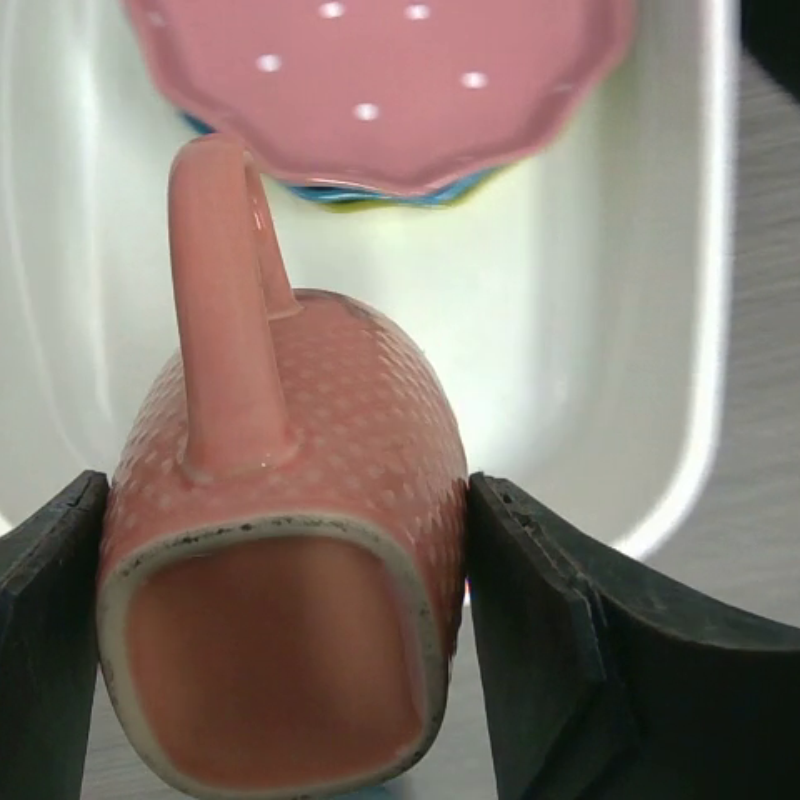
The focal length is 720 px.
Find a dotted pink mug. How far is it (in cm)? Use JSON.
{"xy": [280, 587], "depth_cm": 10.5}
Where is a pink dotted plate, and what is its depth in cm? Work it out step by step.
Pixel: (384, 95)
Endpoints: (167, 98), (582, 98)
Apparent size = 582 − 167 = 415 px
Physical size ≈ 15.2 cm
Depth = focal length × physical size ÷ apparent size = 720 × 15.2 ÷ 415 = 26.4 cm
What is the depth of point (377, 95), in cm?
27.3
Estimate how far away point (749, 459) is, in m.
0.326
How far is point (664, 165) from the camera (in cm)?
26.8
